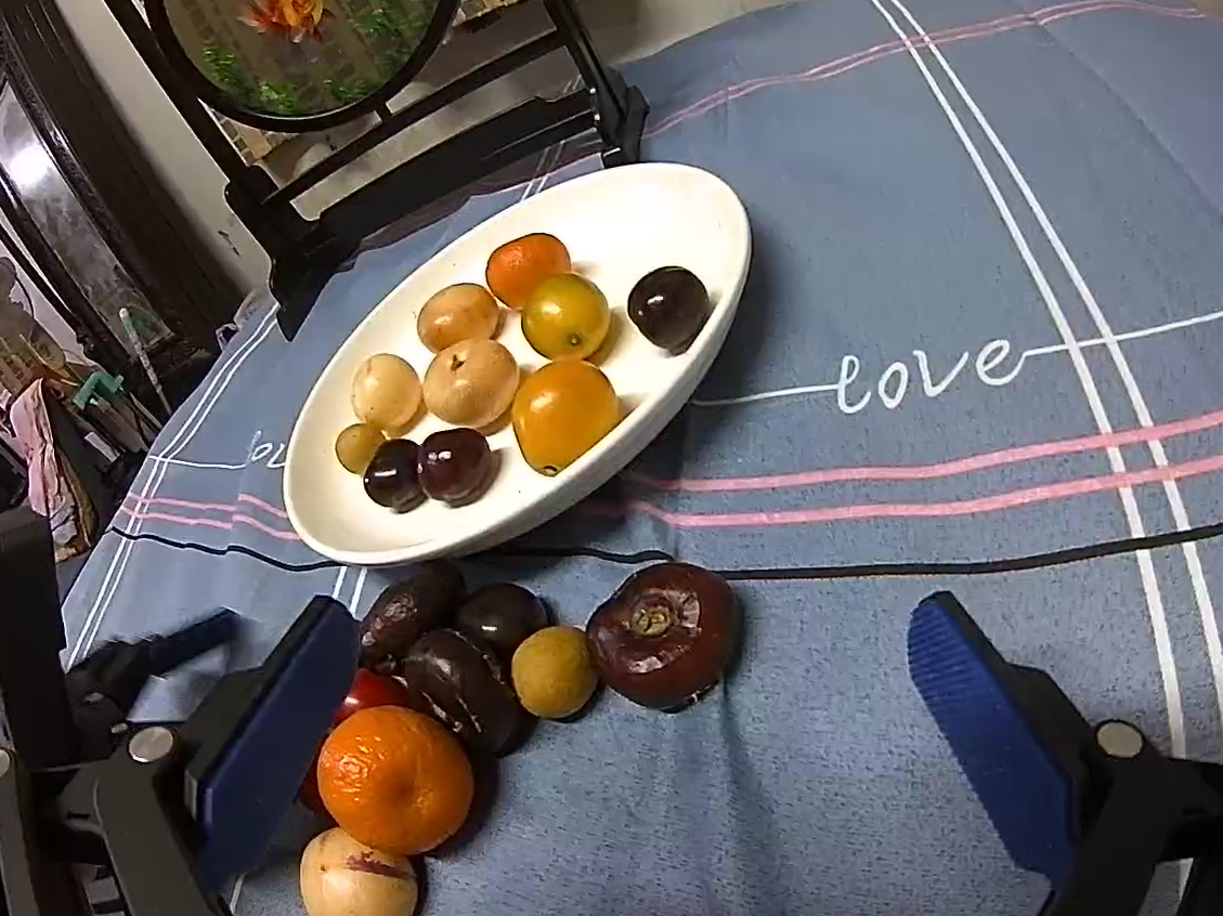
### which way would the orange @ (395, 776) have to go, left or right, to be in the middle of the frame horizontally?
right

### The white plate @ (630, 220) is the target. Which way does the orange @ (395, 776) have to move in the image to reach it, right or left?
right

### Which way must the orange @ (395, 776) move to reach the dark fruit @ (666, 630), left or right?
right

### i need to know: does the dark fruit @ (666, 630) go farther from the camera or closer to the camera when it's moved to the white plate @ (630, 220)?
farther

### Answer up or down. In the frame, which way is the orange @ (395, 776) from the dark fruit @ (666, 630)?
down

